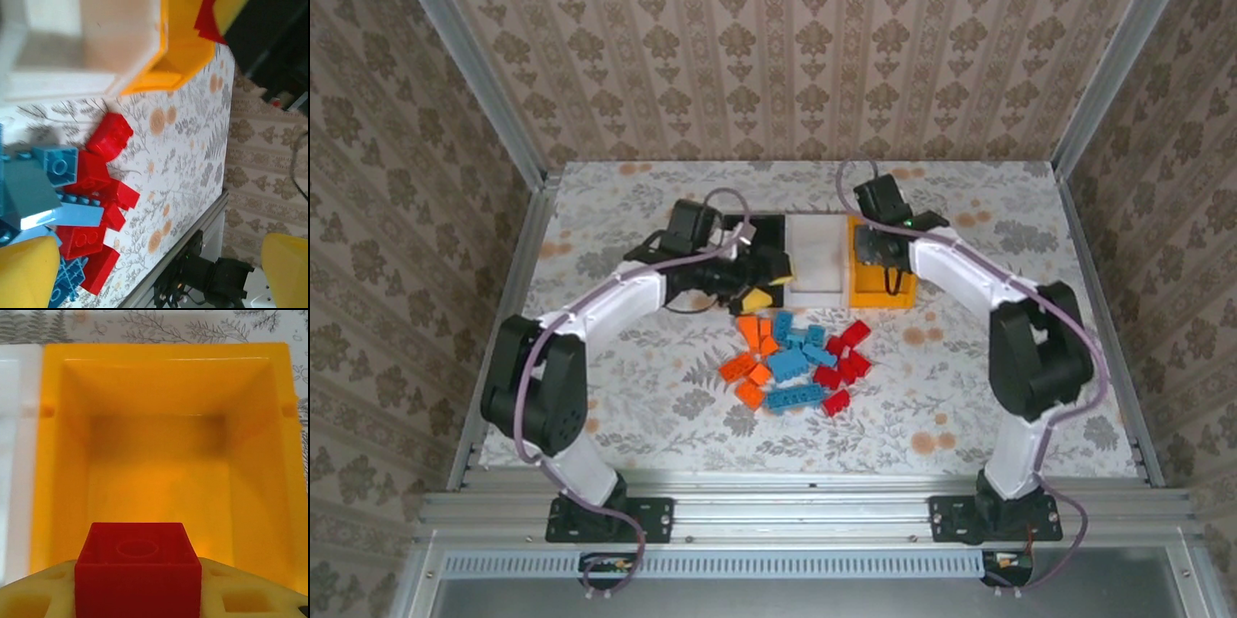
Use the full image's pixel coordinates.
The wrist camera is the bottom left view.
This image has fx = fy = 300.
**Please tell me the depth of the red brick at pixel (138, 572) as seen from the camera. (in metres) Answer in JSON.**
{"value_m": 0.063}

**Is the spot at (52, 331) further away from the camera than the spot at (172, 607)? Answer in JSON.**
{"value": true}

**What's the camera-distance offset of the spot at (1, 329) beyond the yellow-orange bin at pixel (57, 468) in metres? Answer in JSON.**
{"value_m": 0.093}

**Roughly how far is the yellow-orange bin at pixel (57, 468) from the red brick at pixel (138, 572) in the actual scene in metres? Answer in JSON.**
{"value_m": 0.084}

